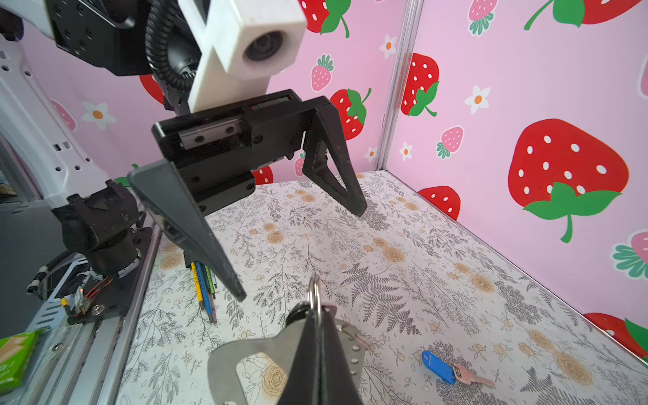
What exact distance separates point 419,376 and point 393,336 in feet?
0.18

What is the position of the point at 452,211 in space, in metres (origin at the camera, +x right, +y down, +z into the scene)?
(0.385, 0.042, 0.663)

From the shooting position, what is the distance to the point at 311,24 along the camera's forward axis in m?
0.62

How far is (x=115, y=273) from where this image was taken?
0.39 metres

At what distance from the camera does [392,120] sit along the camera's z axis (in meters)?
0.82

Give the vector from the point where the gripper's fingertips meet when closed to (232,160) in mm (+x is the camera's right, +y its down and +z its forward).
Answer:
(-64, -75, 74)

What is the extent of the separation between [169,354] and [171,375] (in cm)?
2.8

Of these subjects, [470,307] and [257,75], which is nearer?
[257,75]

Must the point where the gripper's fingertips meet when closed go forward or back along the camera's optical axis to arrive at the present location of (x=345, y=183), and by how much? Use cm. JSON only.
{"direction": "forward", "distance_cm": 7.5}

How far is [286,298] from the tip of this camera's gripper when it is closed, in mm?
325

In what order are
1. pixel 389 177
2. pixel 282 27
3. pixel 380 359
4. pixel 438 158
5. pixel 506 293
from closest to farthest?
pixel 282 27 → pixel 380 359 → pixel 506 293 → pixel 438 158 → pixel 389 177

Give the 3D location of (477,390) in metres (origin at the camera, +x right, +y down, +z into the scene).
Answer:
(0.208, 0.241, 0.300)

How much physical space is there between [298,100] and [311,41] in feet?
1.89

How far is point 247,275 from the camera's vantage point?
0.43 m

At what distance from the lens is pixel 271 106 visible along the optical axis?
16.1 cm

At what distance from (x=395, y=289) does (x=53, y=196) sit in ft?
1.74

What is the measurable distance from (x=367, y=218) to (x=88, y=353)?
548mm

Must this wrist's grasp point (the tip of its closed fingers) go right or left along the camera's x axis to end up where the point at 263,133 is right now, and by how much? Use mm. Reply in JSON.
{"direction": "left", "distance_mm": 37}

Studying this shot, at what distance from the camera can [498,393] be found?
0.987ft

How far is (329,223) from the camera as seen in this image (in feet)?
1.88

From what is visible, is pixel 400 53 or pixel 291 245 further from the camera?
pixel 400 53

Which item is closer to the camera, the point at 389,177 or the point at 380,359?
the point at 380,359

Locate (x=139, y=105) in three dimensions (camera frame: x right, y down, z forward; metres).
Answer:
(-0.449, -0.211, 0.563)

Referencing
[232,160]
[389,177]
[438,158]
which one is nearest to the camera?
[232,160]

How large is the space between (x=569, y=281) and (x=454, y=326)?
27.8 centimetres

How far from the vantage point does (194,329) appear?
0.34 metres

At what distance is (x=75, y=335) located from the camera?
317 mm
